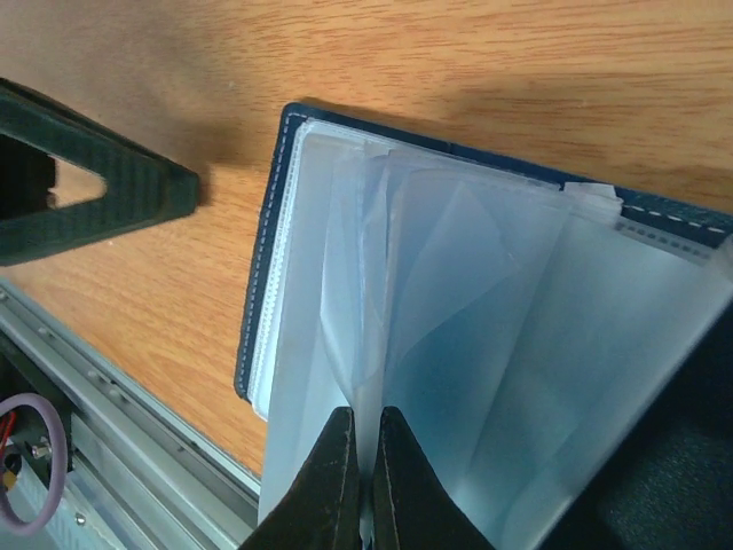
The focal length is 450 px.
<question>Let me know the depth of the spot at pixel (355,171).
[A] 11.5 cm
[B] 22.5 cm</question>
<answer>[A]</answer>
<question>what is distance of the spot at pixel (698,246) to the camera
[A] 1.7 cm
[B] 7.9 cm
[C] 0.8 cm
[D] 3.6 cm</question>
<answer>[B]</answer>
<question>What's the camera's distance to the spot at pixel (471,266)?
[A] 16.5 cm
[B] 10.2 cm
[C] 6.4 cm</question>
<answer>[B]</answer>
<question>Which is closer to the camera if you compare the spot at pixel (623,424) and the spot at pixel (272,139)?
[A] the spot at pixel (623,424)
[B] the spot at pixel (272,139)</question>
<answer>[A]</answer>
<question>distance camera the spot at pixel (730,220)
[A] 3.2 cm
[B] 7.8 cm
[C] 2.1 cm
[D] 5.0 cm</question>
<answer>[B]</answer>
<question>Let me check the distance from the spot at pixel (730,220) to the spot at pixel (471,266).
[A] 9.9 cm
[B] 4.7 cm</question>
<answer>[B]</answer>
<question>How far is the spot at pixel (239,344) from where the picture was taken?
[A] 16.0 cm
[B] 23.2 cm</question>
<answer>[A]</answer>
